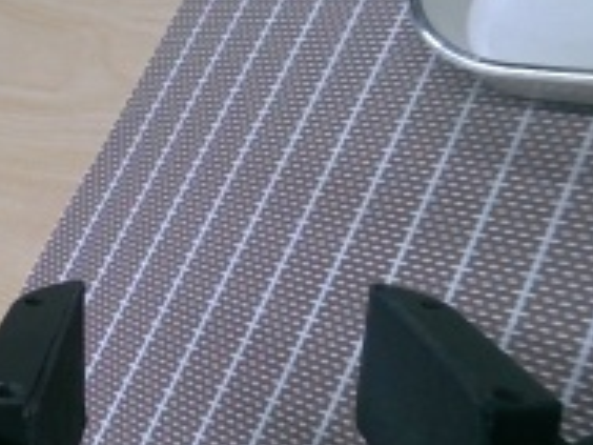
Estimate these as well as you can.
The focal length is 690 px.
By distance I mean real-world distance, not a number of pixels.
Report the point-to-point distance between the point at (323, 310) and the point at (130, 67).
11.3 centimeters
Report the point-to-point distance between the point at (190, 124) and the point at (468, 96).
7.4 centimeters
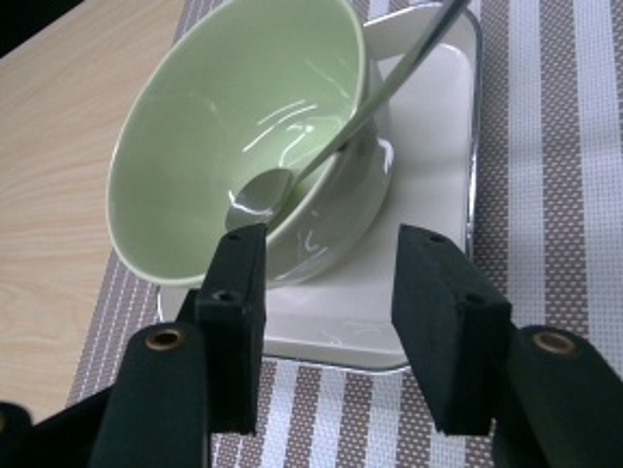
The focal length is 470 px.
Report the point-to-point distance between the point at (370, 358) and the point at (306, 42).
12.5 centimeters
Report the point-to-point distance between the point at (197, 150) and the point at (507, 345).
17.5 centimeters
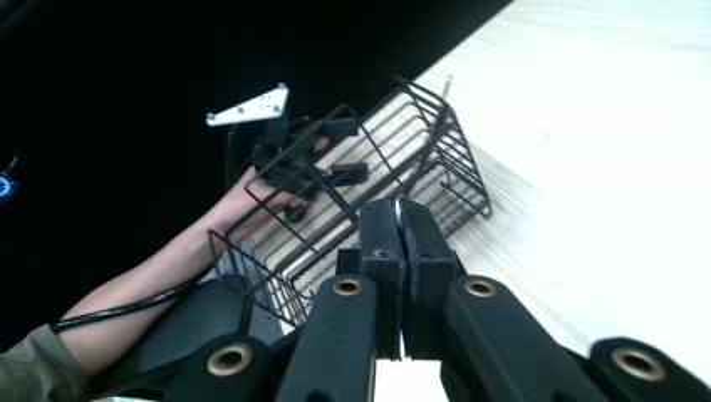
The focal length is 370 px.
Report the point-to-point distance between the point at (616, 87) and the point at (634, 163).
9.7 centimeters
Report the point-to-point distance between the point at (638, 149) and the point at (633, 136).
1.6 centimeters
